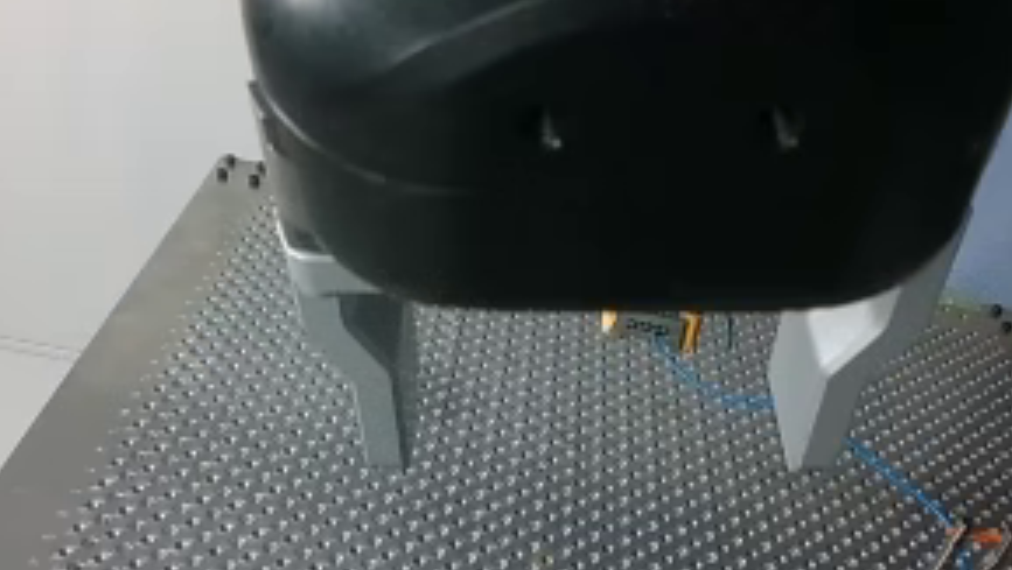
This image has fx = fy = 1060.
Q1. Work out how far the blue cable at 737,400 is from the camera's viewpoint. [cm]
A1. 86.4 centimeters

